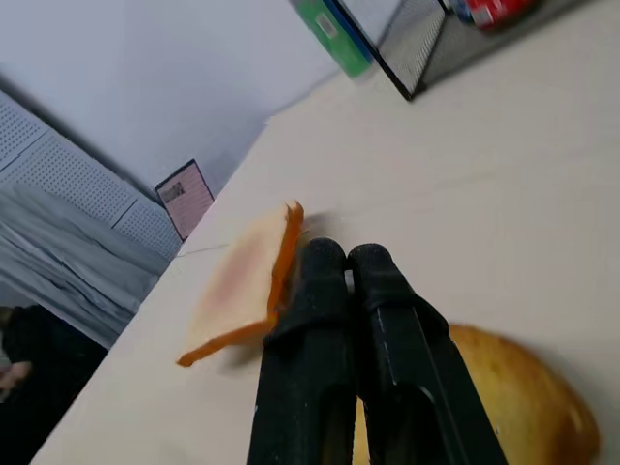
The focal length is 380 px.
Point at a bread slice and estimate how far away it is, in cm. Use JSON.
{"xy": [235, 312], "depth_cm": 26.7}
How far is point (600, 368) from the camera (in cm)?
13.3
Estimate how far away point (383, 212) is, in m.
0.296
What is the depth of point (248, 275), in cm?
28.9
